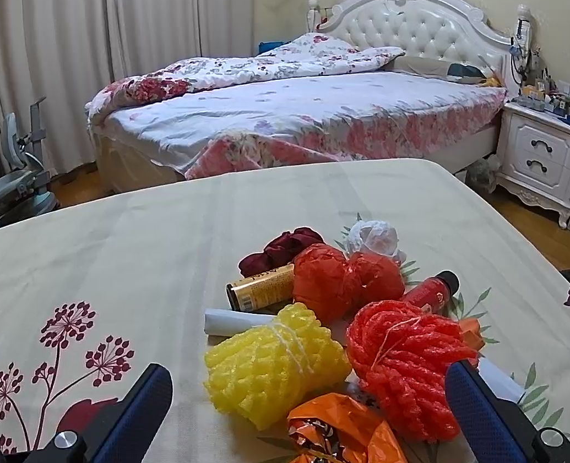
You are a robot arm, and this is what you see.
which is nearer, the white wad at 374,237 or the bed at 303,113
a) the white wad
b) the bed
a
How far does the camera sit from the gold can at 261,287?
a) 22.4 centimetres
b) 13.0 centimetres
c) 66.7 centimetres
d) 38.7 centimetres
a
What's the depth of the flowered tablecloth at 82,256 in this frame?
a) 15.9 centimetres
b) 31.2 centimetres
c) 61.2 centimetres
b
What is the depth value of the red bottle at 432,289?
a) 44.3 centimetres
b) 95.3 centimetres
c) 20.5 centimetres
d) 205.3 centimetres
c
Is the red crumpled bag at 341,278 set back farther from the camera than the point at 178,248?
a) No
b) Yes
a
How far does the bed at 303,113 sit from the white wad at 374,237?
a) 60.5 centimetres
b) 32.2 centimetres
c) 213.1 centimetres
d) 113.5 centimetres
a
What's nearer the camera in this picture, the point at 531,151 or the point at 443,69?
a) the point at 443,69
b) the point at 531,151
b
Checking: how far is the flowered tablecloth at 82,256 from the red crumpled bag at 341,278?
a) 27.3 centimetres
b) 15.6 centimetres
a
